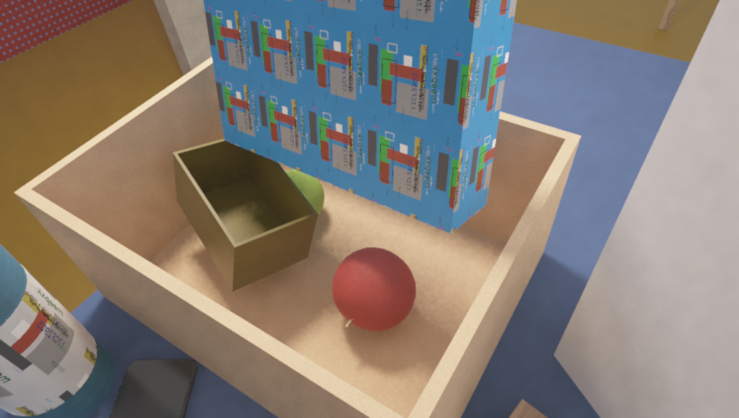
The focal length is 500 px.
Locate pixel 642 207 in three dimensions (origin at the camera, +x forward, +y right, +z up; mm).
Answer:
(306, 168, 1)

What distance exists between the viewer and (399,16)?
329 millimetres

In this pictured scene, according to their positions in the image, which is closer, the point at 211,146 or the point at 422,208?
the point at 422,208

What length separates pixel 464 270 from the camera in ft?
1.80

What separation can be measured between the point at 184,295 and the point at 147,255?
0.866 feet

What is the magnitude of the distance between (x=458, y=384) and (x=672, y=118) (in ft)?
0.70

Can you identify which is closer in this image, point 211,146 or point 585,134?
point 211,146

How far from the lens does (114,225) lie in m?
0.53

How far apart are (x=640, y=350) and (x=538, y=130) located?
0.20 meters

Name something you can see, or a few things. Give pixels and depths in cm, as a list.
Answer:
- bin (243,210): 56.7 cm

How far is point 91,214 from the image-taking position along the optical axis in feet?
1.63

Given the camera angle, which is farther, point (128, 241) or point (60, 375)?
point (128, 241)

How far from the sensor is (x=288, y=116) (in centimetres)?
44.2

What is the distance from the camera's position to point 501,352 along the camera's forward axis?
486mm

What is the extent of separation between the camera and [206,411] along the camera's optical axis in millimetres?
466

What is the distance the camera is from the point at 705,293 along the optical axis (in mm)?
284

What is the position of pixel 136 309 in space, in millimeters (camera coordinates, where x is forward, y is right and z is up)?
(495, -233, -100)

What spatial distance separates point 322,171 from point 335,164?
0.02 meters
